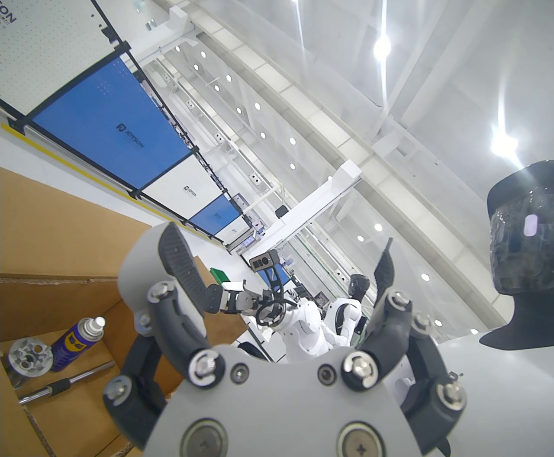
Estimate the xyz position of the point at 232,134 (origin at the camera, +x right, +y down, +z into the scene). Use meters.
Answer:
(-1.914, -3.592, 7.808)

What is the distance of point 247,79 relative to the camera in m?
6.198

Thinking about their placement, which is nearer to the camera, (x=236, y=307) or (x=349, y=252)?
(x=236, y=307)

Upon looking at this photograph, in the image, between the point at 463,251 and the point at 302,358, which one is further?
the point at 463,251

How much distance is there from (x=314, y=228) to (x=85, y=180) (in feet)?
21.879

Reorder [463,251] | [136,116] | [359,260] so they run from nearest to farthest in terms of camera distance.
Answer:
[136,116], [463,251], [359,260]

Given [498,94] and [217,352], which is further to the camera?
[498,94]

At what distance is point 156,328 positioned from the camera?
0.068 m

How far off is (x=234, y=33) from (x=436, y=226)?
801.1cm

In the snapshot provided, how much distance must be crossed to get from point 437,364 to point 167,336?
0.093 meters

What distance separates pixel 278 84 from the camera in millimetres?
5689

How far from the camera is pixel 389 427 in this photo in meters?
0.046

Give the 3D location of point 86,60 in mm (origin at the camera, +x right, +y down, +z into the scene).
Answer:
(-1538, -1317, 1454)

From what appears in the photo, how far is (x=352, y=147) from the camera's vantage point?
5435 mm

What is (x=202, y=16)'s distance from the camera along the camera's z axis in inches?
235.67

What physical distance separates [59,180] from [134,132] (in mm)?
869

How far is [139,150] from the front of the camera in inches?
91.92

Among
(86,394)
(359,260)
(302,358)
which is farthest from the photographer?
(359,260)

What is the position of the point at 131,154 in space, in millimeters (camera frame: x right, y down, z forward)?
(-1749, -853, 2313)

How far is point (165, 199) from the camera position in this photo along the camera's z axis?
10.656 ft

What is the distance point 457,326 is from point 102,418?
794.3 centimetres

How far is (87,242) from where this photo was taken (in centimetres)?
31.2
